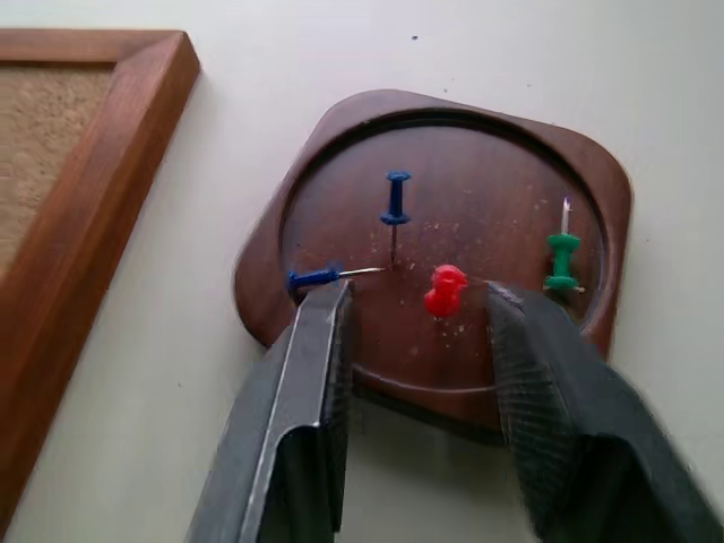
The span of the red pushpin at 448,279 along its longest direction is 13 millimetres.
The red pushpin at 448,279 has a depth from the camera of 105 millimetres.
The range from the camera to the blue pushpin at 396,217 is 119 millimetres.
